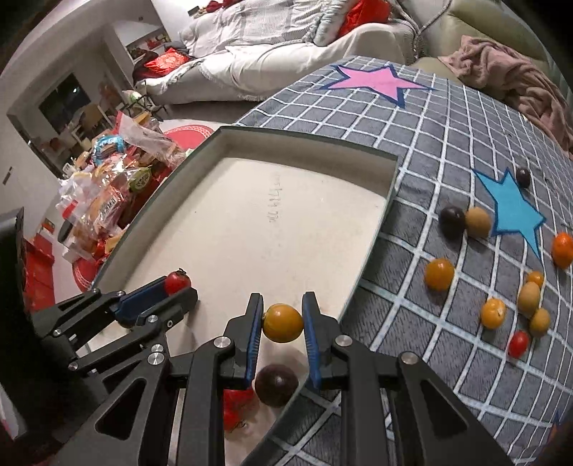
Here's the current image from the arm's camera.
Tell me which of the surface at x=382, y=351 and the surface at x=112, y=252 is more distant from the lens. the surface at x=112, y=252
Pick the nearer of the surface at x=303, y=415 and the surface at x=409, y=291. the surface at x=303, y=415
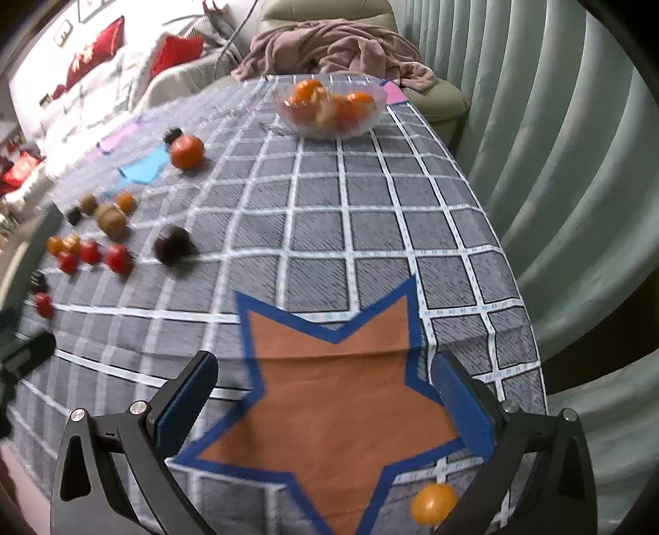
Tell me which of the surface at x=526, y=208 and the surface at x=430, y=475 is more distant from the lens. the surface at x=526, y=208
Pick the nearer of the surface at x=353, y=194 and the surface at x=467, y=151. the surface at x=353, y=194
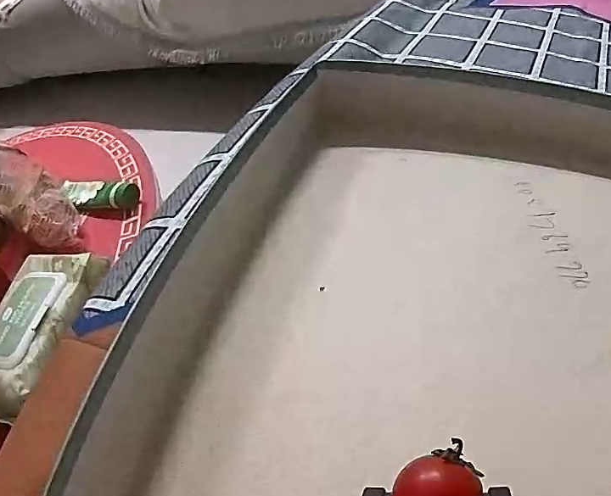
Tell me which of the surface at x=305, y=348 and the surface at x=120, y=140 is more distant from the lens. the surface at x=120, y=140
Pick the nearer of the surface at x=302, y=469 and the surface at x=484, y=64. the surface at x=302, y=469
